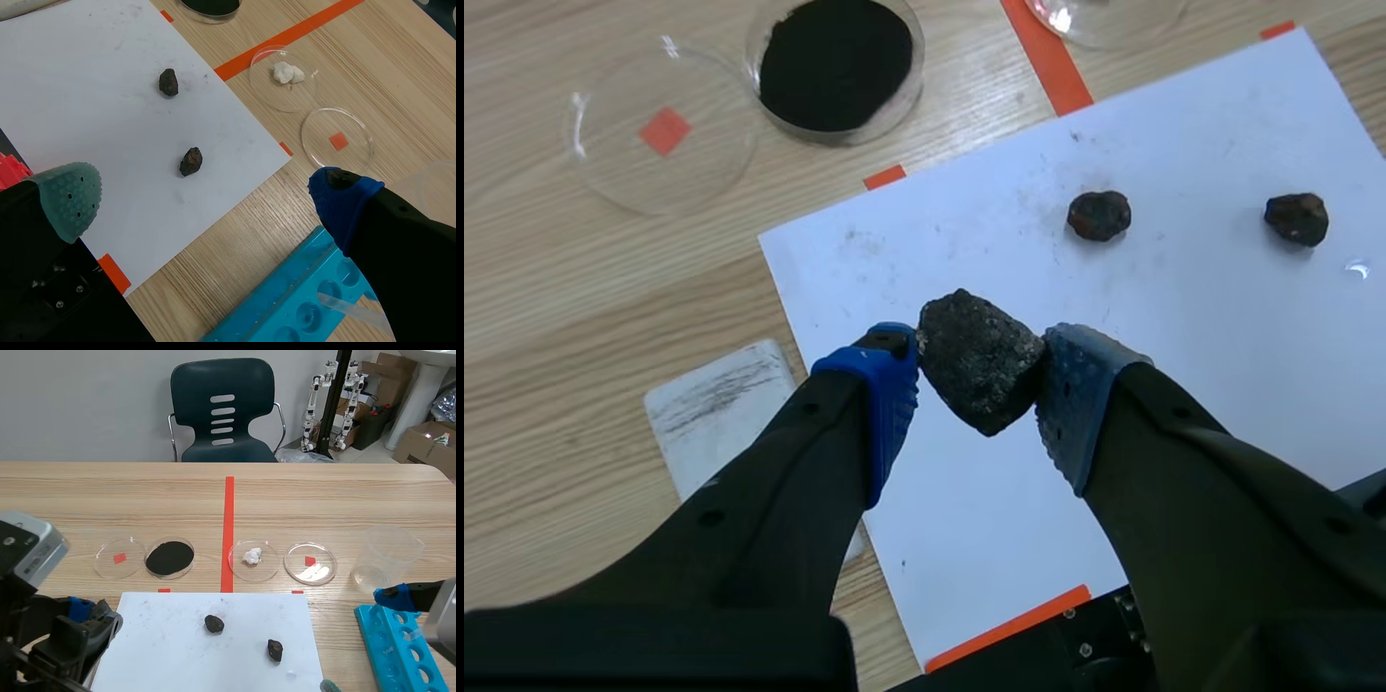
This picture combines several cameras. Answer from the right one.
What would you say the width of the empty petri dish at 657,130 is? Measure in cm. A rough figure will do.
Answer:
9 centimeters.
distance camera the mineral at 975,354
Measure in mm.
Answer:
138 millimeters.
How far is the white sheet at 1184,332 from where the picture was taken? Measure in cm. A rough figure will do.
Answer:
25 centimeters.
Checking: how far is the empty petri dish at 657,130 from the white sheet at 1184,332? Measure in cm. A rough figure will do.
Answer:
27 centimeters.
